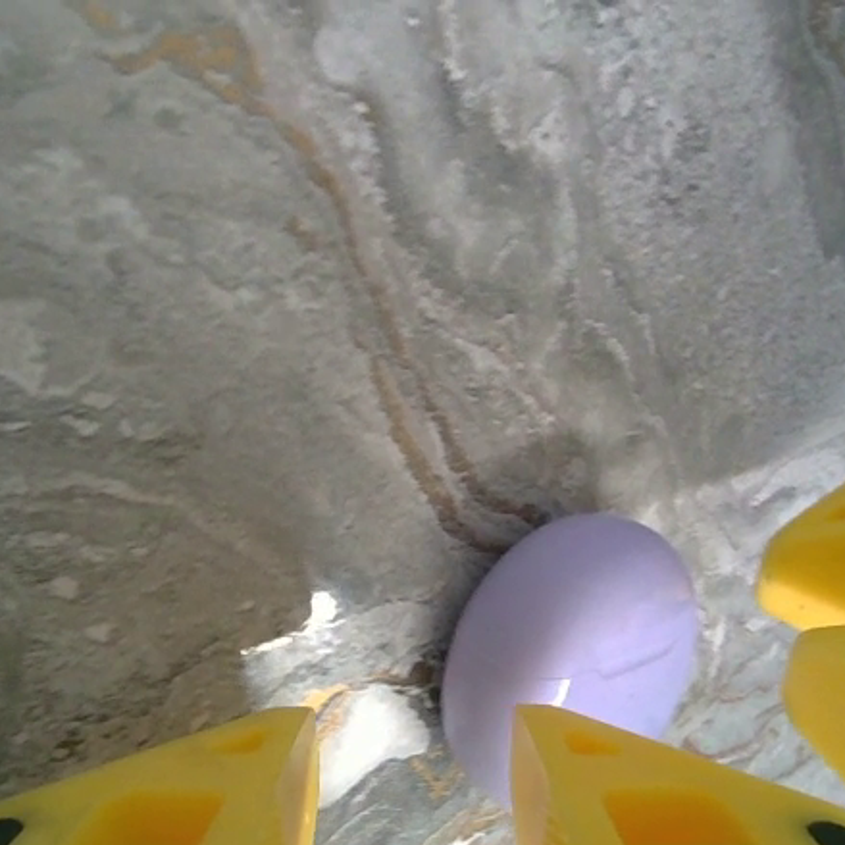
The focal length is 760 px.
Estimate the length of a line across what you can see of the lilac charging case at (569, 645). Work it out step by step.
Physical size ≈ 4.4 cm
Endpoints: (443, 703), (692, 590)
Apparent size = √((692 - 443)² + (703 - 590)²) = 273 px
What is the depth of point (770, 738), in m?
0.221
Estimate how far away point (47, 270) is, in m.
0.069
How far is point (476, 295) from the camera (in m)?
0.103
